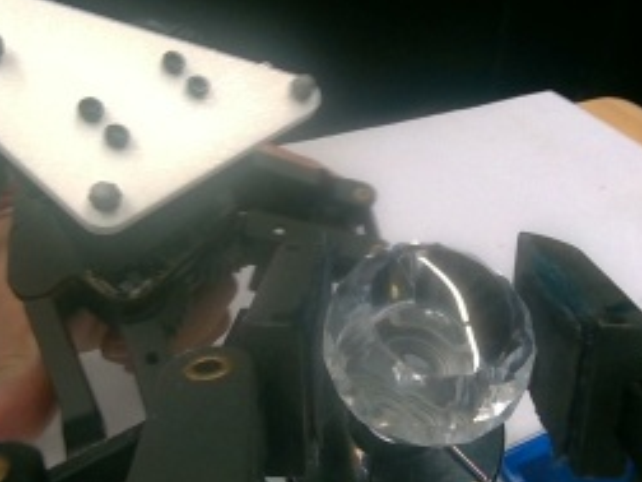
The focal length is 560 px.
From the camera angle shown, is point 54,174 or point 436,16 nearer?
point 54,174

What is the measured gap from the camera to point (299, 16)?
3.373 feet

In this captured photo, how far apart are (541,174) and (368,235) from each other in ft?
1.003

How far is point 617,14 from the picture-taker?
127.8 centimetres

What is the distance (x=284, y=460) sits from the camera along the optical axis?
80 millimetres

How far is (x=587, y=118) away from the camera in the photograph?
51.7 centimetres

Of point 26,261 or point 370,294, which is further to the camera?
point 26,261

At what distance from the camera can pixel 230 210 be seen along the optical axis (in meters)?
0.172

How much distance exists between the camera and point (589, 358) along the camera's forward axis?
0.236 feet

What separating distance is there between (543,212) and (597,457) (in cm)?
35.1

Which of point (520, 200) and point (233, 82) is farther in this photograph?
point (520, 200)

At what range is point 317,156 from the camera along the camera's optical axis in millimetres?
475

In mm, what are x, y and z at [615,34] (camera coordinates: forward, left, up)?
(1302, -721, 507)

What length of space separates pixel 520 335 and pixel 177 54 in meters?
0.102

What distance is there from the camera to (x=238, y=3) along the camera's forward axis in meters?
0.966

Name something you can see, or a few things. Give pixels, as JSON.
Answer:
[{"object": "stamp", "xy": [426, 350]}]

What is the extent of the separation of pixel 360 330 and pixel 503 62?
54.16 inches

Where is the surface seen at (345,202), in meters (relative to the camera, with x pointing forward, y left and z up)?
(0.191, -0.009, 0.013)
